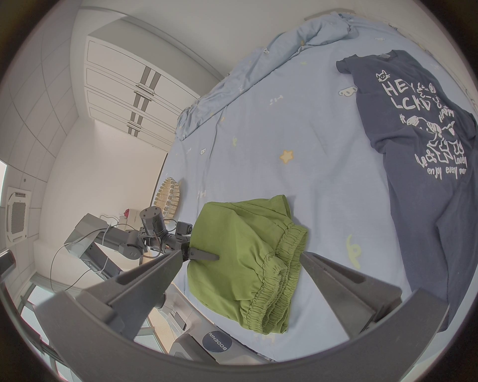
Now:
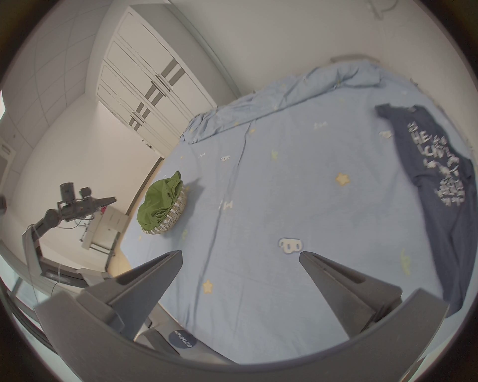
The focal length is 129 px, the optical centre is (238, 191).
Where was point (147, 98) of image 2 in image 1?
[136, 106]
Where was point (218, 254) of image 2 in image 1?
hidden
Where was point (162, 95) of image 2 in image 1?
[148, 100]
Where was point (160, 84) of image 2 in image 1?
[143, 92]
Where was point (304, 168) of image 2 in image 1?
[254, 151]
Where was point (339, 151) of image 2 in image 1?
[288, 126]
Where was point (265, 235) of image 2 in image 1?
hidden
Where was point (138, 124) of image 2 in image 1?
[136, 131]
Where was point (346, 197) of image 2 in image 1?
[286, 176]
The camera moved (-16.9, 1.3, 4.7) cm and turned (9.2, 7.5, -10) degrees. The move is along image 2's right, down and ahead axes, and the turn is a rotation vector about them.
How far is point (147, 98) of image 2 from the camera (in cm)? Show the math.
Match in image 1: (136, 106)
Lens distortion: too large to triangulate
Depth ≈ 115.8 cm
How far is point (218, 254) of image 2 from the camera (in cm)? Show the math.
Match in image 1: hidden, so can't triangulate
Depth ≈ 32.4 cm
